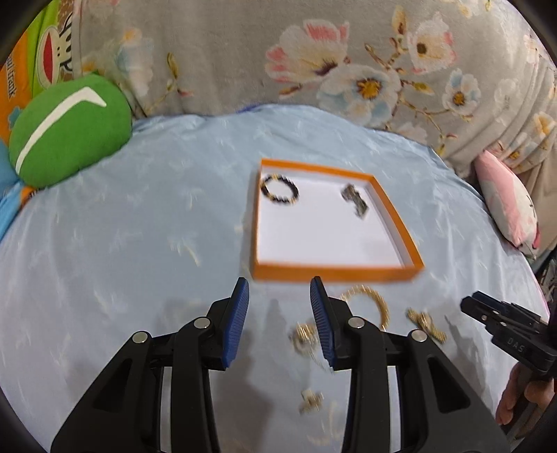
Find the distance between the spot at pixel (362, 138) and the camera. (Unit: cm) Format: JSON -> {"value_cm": 46.2}
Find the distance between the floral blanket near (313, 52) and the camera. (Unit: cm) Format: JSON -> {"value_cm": 35.3}
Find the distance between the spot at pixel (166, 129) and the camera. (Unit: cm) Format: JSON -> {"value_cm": 38.9}
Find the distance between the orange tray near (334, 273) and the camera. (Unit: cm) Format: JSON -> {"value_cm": 20.8}
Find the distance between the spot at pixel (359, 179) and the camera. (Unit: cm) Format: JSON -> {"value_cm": 36.5}
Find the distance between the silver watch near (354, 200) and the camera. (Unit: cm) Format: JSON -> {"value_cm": 33.9}
